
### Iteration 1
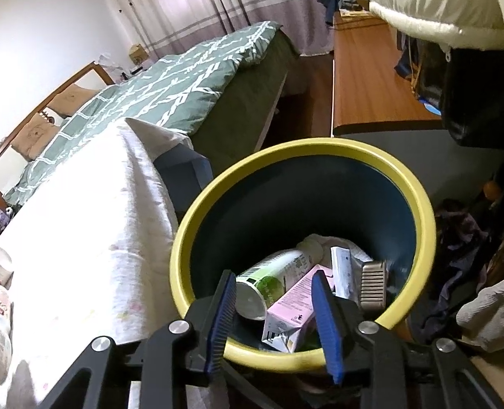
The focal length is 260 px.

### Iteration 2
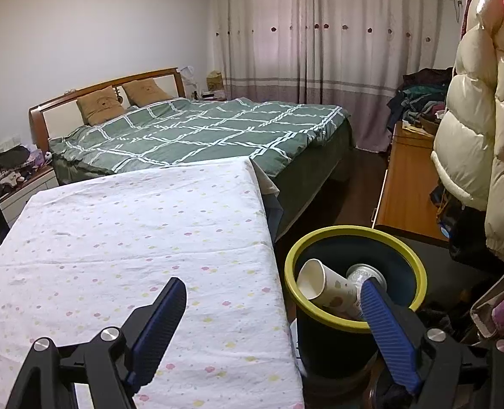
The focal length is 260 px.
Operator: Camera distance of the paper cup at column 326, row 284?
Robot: 357 mm
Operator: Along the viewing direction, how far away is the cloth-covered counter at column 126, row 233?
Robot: 421 mm
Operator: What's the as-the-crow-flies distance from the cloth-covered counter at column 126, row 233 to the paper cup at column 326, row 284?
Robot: 340 mm
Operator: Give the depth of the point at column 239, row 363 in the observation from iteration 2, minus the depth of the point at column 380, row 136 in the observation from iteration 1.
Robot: -254 mm
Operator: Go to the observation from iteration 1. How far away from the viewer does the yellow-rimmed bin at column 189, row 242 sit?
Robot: 255 mm
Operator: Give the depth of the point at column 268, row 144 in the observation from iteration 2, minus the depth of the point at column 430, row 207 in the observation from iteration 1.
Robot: 1050 mm
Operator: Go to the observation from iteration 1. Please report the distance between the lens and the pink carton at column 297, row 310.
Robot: 239 mm
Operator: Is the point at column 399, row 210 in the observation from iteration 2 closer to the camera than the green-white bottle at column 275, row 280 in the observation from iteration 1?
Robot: No
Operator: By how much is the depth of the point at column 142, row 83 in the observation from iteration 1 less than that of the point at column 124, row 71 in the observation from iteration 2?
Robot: 606 mm
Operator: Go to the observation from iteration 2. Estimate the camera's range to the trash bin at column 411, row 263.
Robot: 383 mm
